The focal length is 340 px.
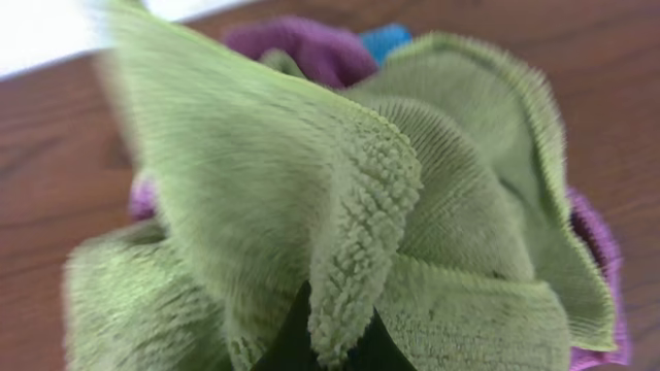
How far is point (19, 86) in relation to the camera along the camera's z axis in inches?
10.36

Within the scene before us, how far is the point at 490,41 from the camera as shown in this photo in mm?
238

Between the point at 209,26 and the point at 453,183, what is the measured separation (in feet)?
0.767

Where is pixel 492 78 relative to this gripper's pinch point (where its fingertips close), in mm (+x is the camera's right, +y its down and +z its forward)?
(75, -83, 56)

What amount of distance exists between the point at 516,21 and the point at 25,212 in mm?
380

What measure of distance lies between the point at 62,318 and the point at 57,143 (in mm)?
127

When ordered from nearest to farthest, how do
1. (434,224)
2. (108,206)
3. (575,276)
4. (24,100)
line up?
(434,224), (575,276), (108,206), (24,100)

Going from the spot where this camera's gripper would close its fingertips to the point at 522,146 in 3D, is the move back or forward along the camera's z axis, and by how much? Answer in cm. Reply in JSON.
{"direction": "forward", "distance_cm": 5.6}

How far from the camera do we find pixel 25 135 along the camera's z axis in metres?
0.253

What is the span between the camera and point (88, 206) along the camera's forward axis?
0.772ft

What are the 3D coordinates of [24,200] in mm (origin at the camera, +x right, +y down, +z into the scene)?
(-220, 12, 241)

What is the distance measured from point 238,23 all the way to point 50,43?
151mm

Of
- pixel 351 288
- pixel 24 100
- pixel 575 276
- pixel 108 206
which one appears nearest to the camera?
pixel 351 288

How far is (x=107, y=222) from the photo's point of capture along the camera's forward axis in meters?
0.232

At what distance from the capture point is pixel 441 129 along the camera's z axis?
4.76 inches

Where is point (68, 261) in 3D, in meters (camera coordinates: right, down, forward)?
(-0.177, 0.053, 0.227)

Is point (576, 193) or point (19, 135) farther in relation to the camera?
point (19, 135)

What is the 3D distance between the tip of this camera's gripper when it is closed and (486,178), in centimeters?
7.2

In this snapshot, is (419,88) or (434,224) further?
(419,88)

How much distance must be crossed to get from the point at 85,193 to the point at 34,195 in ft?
0.128

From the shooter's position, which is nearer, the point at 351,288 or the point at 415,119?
the point at 351,288

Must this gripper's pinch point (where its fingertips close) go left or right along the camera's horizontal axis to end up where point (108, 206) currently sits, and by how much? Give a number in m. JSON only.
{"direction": "left", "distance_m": 0.154}

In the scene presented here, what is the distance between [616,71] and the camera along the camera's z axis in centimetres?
22.5

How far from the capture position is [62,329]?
8.55 inches

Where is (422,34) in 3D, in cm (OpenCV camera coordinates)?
(7.0, -11.0, 24.4)

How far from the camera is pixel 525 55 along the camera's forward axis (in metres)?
0.233

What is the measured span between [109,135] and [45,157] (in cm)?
5.1
